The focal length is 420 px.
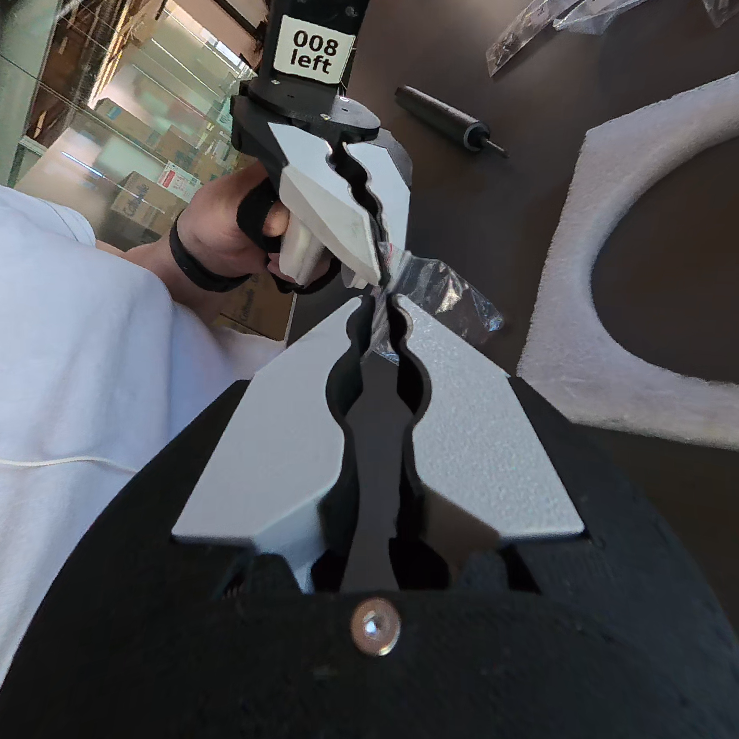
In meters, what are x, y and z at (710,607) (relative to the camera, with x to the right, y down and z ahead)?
(0.045, 0.031, 0.057)

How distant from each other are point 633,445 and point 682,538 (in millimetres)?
24

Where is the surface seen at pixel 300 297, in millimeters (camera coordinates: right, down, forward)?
(-55, -60, 340)

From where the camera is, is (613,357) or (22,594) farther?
(22,594)

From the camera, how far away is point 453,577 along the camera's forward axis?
8.2 centimetres

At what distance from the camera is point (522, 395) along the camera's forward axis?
3.56 inches

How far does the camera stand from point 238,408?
0.294 feet

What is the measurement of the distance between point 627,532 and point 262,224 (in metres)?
0.200

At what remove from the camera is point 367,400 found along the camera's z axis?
0.713ft

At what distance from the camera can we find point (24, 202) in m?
0.281

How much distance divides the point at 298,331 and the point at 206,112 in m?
3.760

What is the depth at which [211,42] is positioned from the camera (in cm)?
352.6

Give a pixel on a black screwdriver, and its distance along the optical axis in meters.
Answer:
(446, 118), 0.249 meters

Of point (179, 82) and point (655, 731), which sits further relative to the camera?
point (179, 82)

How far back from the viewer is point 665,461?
110 millimetres

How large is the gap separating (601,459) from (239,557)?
0.207 ft

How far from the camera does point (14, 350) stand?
0.201m

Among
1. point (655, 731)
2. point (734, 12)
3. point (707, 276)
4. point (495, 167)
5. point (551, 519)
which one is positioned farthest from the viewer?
point (495, 167)

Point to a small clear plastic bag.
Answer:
(441, 294)

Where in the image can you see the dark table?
(694, 538)
